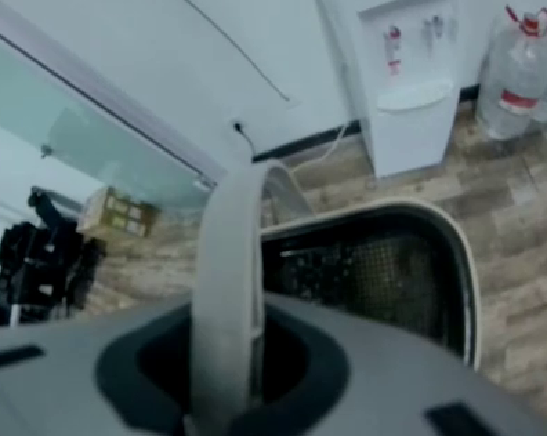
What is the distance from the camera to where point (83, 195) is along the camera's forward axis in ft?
5.236

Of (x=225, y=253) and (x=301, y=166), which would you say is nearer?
(x=225, y=253)

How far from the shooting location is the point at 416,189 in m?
0.798

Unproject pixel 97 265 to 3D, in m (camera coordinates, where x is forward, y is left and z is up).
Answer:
(1.857, 1.967, -0.622)

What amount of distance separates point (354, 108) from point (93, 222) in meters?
1.864

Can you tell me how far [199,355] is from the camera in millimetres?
78

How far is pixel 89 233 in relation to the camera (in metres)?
1.471

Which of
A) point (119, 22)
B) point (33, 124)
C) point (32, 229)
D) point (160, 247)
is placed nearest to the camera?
point (119, 22)

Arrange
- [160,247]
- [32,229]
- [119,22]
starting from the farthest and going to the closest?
[32,229]
[160,247]
[119,22]

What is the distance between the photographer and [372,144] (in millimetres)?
707

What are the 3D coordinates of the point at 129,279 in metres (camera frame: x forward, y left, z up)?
(1.485, 1.187, -0.564)

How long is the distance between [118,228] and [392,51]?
1.807m

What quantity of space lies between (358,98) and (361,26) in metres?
0.356

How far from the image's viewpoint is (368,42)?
36.0 centimetres

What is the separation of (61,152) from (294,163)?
4.173 ft

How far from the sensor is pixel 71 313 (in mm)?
1856

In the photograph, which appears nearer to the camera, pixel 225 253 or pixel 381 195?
pixel 225 253

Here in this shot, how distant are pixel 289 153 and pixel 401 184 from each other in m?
0.565

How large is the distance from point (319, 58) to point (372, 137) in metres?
0.328

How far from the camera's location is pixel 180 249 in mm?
1304

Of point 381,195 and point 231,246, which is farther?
point 381,195

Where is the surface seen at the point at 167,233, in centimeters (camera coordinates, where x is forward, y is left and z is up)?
(142.0, 77.4, -13.4)

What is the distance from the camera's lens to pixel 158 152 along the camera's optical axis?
2.100 ft
